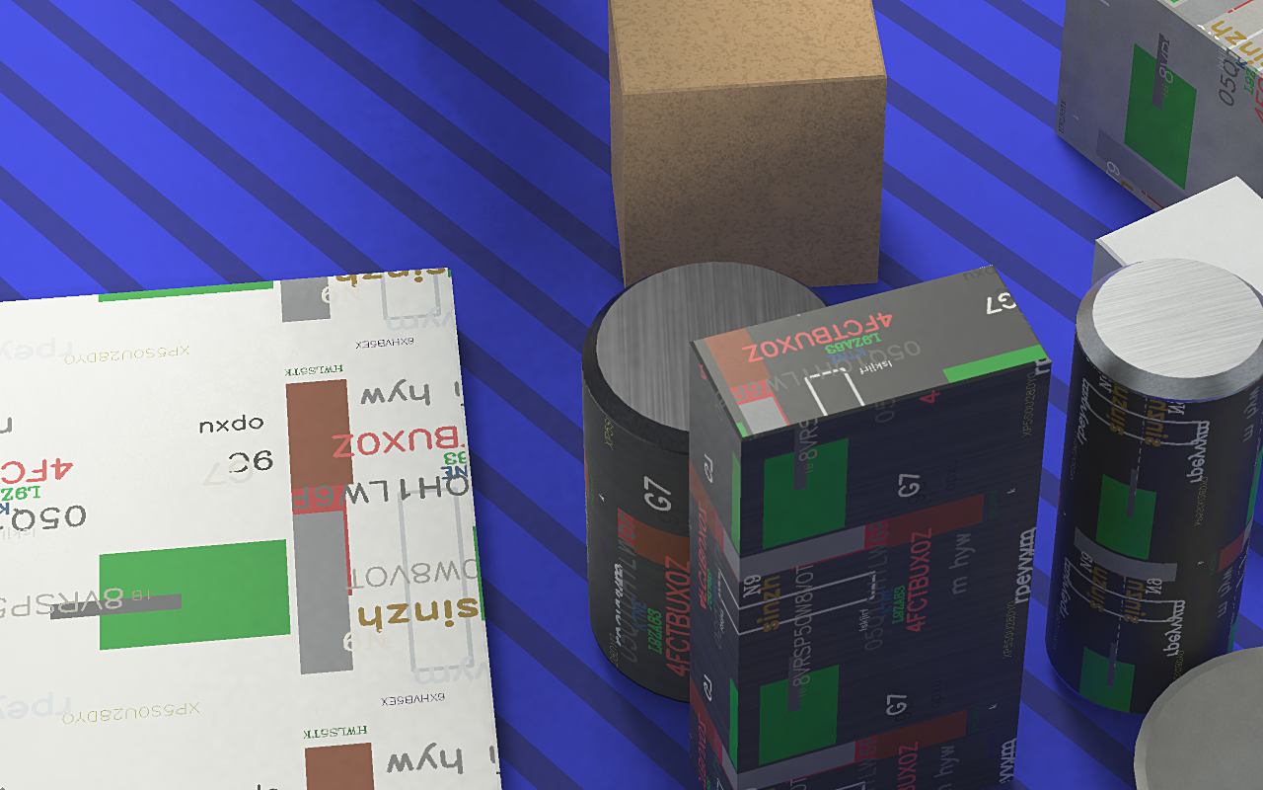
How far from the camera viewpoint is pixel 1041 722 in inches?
42.42

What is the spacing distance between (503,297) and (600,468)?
0.18 m

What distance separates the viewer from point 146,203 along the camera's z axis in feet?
4.05

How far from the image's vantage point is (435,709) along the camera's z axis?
1055 millimetres

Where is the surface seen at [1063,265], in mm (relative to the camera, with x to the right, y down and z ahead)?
(136, -41, 1209)

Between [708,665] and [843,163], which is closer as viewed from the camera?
[708,665]

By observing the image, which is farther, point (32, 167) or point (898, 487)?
point (32, 167)

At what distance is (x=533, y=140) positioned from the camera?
4.113 ft

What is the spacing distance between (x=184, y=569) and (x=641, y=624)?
0.442 ft

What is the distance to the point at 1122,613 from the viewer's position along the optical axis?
41.16 inches

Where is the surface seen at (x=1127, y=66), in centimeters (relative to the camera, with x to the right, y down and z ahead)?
(15.6, -10.3, 120.1)

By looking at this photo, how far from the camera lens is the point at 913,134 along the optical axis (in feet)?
4.11

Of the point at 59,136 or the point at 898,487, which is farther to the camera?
the point at 59,136

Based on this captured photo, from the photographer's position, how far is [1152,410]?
0.99 metres

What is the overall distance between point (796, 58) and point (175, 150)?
0.739ft

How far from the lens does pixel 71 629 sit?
3.533 ft

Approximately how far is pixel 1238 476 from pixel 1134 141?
227 millimetres

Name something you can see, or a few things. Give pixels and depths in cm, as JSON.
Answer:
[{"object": "can", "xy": [1155, 479], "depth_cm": 100.6}]
